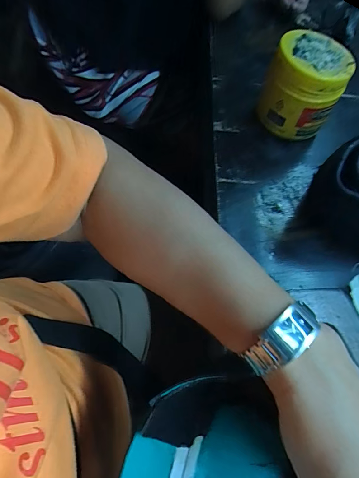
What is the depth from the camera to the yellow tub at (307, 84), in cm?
39.4
